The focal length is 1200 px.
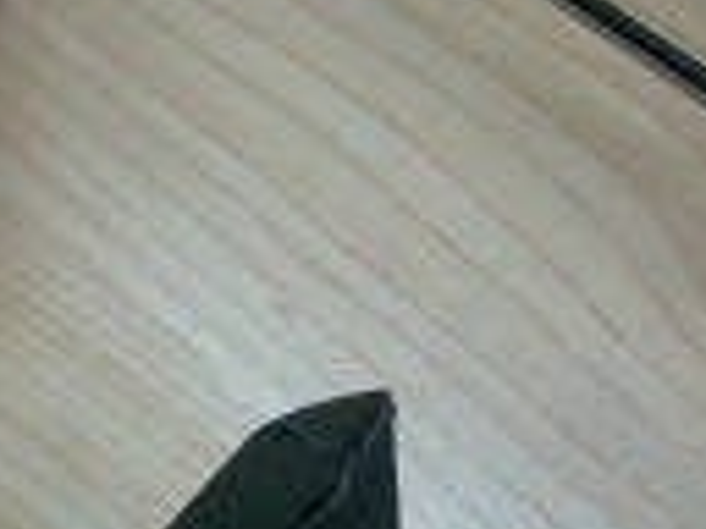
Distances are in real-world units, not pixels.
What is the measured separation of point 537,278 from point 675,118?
3.5 cm

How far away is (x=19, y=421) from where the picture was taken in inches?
6.59

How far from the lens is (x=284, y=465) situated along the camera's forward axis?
8.6 cm

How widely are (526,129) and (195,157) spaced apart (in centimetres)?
4.8

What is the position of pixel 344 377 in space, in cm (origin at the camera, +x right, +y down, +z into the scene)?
(-0.1, 1.5, 16.2)

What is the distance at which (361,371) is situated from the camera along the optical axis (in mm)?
162

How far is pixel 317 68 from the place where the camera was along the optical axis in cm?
19.3

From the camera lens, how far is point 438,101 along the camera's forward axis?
18.6 centimetres

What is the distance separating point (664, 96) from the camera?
0.179 meters

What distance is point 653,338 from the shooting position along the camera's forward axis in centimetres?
15.6

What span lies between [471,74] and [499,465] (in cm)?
6.5

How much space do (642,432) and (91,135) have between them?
94 millimetres

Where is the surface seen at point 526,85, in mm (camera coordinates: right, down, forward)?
(27, -27, 185)

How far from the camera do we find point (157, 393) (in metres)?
0.166

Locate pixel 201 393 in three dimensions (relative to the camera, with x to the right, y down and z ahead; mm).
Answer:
(-19, 17, 165)

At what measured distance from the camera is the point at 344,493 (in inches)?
3.31
